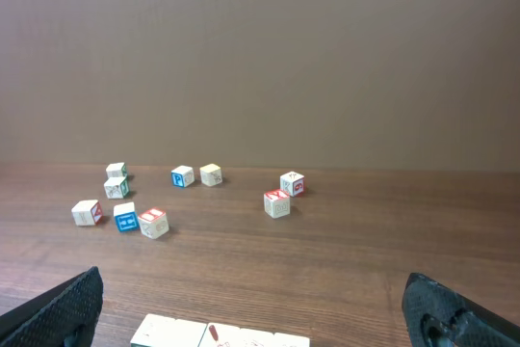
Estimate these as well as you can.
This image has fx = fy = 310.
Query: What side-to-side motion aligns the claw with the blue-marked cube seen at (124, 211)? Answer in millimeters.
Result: left: 193 millimeters
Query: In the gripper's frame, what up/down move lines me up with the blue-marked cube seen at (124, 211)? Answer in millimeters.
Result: down: 173 millimeters
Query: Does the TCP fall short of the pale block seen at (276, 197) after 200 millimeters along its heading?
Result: yes
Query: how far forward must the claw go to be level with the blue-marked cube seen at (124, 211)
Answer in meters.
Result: approximately 0.323 meters
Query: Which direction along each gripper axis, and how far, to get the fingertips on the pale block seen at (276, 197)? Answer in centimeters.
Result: right: 3.3 centimeters; down: 15.9 centimeters; forward: 34.3 centimeters
